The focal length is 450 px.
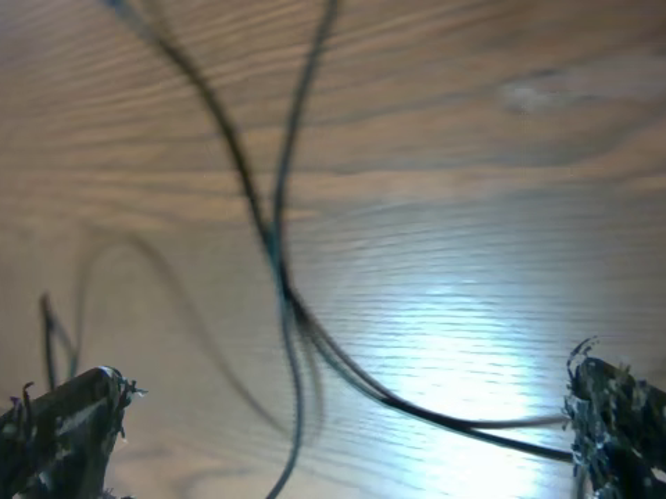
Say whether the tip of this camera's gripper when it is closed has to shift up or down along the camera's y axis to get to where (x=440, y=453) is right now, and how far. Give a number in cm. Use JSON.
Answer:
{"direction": "down", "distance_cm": 8.0}

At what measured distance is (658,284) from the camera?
18.5 cm

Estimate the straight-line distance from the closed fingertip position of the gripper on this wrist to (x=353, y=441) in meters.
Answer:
0.200

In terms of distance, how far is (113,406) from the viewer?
0.095m

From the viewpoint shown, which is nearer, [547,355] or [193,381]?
[547,355]

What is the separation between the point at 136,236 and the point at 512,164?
248 mm

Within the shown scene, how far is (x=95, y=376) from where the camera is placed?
0.088 meters

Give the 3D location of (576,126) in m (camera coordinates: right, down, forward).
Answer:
(0.100, -0.051, 0.184)

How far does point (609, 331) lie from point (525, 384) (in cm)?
4.7

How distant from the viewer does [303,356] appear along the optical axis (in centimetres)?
27.7

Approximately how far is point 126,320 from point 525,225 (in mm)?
289

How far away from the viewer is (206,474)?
13.69 inches

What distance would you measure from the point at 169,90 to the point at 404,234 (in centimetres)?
16.7

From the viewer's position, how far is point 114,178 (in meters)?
0.311

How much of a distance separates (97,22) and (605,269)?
1.051 feet

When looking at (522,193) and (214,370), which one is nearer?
(522,193)

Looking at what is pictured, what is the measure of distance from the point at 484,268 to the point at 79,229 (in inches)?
11.61

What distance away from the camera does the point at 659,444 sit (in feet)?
0.227

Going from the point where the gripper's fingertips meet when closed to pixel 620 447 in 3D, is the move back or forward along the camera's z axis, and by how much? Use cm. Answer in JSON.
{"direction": "back", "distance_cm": 1.9}

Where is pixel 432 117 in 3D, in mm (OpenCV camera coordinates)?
(46, -62, 209)

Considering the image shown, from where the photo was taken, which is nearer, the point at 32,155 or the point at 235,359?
the point at 235,359

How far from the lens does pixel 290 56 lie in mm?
232

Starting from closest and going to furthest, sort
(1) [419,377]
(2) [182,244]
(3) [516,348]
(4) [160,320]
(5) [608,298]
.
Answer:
(5) [608,298] < (3) [516,348] < (1) [419,377] < (2) [182,244] < (4) [160,320]

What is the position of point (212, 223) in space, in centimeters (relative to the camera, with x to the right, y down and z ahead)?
(-7.5, -1.6, 28.2)

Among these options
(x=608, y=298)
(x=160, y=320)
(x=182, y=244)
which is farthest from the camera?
(x=160, y=320)

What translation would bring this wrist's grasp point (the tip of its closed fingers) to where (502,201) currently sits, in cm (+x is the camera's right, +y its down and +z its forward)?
(7.7, -5.6, 10.9)

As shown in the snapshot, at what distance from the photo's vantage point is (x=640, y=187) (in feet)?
0.590
